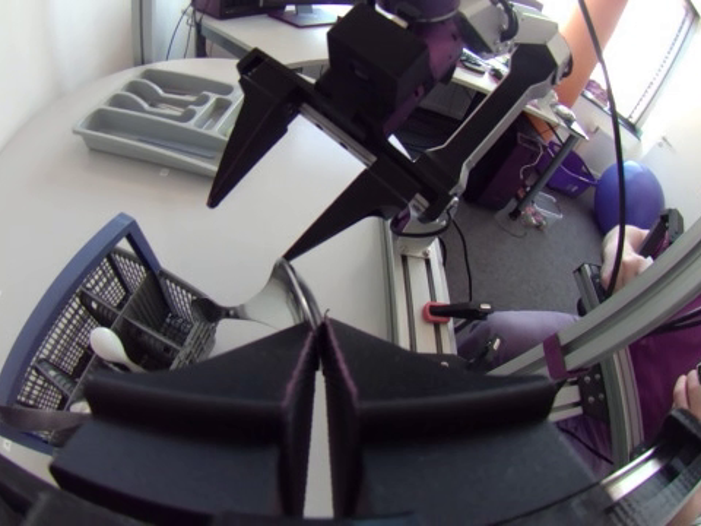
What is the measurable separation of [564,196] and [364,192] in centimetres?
292.3

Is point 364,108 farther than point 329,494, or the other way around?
point 329,494

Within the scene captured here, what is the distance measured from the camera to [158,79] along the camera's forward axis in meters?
0.611

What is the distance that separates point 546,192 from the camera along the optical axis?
90.35 inches

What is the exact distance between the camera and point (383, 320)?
0.474m

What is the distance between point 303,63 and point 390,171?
0.927 metres

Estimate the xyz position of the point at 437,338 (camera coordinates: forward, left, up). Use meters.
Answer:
(0.442, -0.121, -0.105)

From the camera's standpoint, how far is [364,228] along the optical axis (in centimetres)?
55.9

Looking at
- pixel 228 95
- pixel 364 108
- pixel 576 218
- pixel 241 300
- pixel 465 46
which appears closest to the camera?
pixel 364 108

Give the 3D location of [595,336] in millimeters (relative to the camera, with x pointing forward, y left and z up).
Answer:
(171, -162, -51)

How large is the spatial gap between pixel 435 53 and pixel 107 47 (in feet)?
3.935

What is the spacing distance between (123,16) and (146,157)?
0.852m

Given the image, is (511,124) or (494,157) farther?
(494,157)

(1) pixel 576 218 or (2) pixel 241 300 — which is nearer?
(2) pixel 241 300

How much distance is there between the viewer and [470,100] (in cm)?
215.9

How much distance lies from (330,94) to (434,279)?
0.372m

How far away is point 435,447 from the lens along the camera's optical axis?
0.041 m

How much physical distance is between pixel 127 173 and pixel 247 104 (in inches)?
18.29

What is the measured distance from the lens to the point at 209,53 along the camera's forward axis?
1231 mm

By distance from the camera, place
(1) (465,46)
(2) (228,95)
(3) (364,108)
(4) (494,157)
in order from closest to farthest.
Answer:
1. (3) (364,108)
2. (1) (465,46)
3. (2) (228,95)
4. (4) (494,157)

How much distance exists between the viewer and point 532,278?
1697 millimetres

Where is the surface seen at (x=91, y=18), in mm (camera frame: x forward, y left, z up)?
(563, 783, 746)

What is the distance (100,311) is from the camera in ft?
0.889
